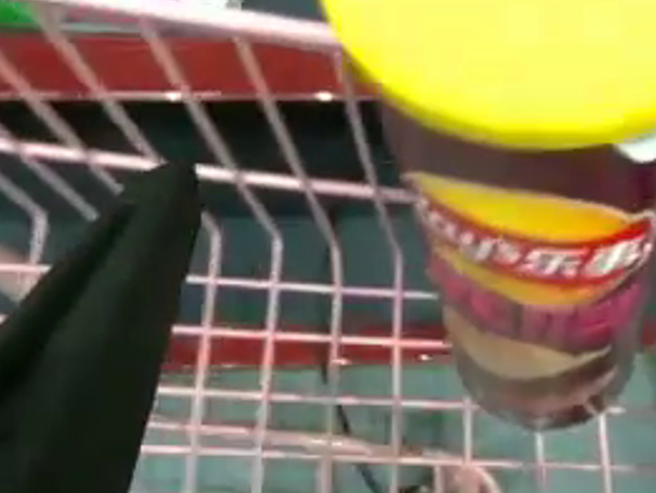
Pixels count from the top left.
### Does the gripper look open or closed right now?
It looks open, with a wide gap between the black finger on the left and the yellow-topped container on the right.

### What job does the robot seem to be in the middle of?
It seems to be picking up a snack container from a wire basket or placing it there.

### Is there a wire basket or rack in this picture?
Yes, a pinkish wire one.

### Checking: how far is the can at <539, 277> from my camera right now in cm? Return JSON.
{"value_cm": 14.4}

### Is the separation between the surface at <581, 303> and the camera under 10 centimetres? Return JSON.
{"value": false}

